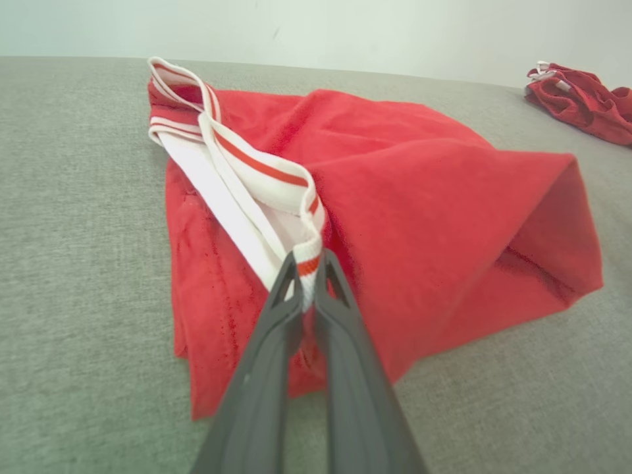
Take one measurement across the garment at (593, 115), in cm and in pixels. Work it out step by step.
Real span: about 5.7 cm
Endpoints: (587, 132), (605, 86)
Span in pixels = sqrt((605 - 587)^2 + (132 - 86)^2) = 49 px
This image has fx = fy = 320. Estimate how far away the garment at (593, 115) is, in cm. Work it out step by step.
Depth = focal length * real span / span in pixels = 320 * 5.7 / 49 = 37.2 cm
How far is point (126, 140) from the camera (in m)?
0.19
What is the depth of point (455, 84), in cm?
42.6
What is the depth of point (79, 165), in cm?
16.6
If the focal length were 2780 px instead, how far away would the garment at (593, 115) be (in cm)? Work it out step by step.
Depth = focal length * real span / span in pixels = 2780 * 5.7 / 49 = 323.4 cm
